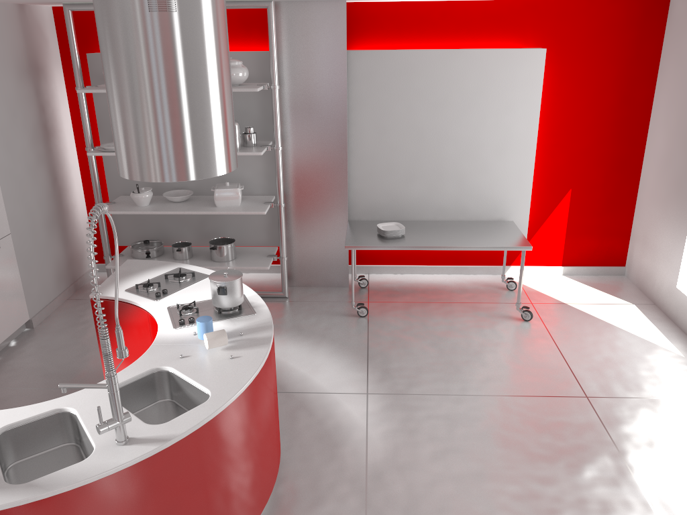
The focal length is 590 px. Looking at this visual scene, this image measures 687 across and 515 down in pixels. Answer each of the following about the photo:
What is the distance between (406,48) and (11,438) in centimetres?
441

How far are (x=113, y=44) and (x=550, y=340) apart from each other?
3.80 meters

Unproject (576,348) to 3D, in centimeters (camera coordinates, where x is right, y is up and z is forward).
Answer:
(184, -72, 469)

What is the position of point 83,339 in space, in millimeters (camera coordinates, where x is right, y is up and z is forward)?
(-2147, -679, 4915)

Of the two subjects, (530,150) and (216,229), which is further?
(216,229)

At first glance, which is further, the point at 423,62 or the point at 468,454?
the point at 423,62

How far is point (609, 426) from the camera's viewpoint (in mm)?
3767

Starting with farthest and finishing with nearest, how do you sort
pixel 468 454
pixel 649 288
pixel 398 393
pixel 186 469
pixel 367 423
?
pixel 649 288
pixel 398 393
pixel 367 423
pixel 468 454
pixel 186 469

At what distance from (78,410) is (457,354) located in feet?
9.56

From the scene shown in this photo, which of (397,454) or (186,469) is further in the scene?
(397,454)

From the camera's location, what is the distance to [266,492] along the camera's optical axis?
9.97 feet

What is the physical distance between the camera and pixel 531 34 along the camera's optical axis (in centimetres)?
531

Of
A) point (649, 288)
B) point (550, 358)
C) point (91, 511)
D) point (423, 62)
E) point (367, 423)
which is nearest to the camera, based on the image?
point (91, 511)

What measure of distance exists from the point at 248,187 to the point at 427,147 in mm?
1708

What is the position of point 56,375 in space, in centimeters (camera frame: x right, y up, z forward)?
(-213, -87, 441)

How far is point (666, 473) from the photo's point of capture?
132 inches

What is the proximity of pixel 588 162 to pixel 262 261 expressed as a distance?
3.23 metres

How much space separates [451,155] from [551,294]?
163 centimetres

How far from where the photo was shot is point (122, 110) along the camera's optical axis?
9.65 feet

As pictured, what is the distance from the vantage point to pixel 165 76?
9.32ft

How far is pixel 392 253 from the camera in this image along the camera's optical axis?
6104mm

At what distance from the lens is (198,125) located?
9.78 feet

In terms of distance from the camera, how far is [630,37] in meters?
5.28
